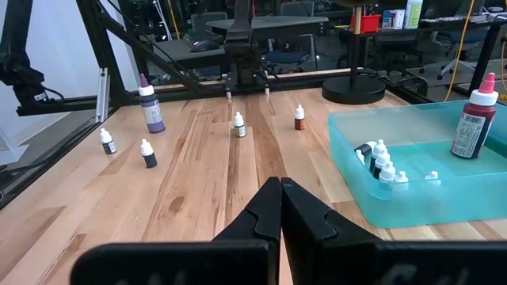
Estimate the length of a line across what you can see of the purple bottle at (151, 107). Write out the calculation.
Physical size ≈ 12.2 cm
Edges: (141, 74), (158, 131)
Size in the image = √((158 − 141)² + (131 − 74)²) = 59 px
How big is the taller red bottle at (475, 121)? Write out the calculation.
Physical size ≈ 11.7 cm
Edges: (462, 156), (493, 73)
Size in the image = √((493 − 462)² + (156 − 73)²) = 89 px
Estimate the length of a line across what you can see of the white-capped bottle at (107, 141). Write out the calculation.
Physical size ≈ 4.8 cm
Edges: (103, 128), (111, 153)
Size in the image = √((111 − 103)² + (153 − 128)²) = 26 px
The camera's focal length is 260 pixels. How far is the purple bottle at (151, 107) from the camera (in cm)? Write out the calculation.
Depth = focal length × physical size ÷ size in the image = 260 × 12.2 ÷ 59 = 53.8 cm
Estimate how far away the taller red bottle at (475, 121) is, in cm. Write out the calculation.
Depth = focal length × physical size ÷ size in the image = 260 × 11.7 ÷ 89 = 34.2 cm
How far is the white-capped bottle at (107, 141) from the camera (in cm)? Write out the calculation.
Depth = focal length × physical size ÷ size in the image = 260 × 4.8 ÷ 26 = 48.0 cm
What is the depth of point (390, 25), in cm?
219.7
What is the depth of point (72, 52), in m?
2.326
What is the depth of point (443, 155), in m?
0.387
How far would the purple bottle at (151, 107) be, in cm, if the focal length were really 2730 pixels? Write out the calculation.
Depth = focal length × physical size ÷ size in the image = 2730 × 12.2 ÷ 59 = 564.5 cm
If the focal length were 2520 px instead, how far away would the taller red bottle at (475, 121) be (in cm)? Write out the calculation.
Depth = focal length × physical size ÷ size in the image = 2520 × 11.7 ÷ 89 = 331.3 cm
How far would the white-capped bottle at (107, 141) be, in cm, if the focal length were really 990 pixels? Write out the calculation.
Depth = focal length × physical size ÷ size in the image = 990 × 4.8 ÷ 26 = 182.8 cm
